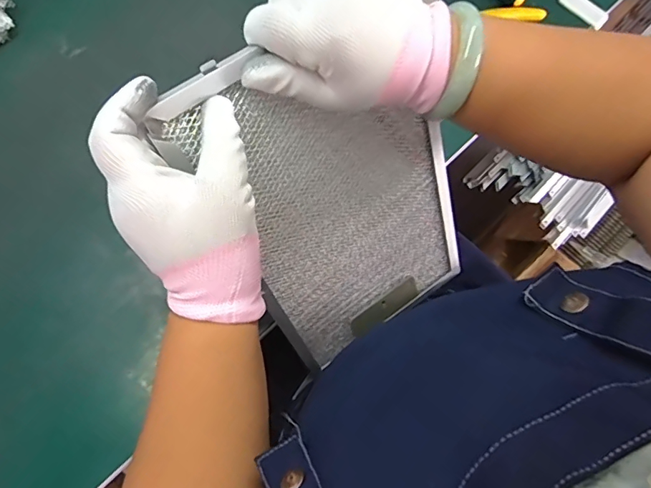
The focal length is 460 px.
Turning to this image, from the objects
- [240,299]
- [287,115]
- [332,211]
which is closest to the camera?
[240,299]

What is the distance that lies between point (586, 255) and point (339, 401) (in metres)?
0.632

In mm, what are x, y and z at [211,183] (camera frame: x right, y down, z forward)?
(-62, -33, 247)

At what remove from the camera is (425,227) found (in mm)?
466

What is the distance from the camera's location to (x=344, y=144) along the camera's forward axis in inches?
13.93

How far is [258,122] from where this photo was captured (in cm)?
29.8

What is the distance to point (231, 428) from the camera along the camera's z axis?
0.846 feet

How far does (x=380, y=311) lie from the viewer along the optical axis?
0.498 meters

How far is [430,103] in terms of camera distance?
0.303m

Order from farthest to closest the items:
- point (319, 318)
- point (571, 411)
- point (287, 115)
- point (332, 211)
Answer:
1. point (319, 318)
2. point (332, 211)
3. point (287, 115)
4. point (571, 411)

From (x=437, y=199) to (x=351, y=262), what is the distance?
0.347 ft

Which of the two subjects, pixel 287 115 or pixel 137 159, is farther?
pixel 287 115

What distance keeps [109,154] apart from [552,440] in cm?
24.2

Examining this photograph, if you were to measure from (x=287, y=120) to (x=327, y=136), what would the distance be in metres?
0.039

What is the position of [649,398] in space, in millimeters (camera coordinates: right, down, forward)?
(134, 64, 197)

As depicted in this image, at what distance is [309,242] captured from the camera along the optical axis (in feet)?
1.270

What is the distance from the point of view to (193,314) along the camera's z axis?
0.852ft

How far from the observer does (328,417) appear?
28.1cm

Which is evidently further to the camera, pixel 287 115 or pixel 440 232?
pixel 440 232

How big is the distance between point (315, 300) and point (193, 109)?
22.4cm

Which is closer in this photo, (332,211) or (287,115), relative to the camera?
(287,115)

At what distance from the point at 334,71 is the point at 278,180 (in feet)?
0.316

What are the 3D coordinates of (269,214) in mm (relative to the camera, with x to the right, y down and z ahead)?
(-42, -22, 341)
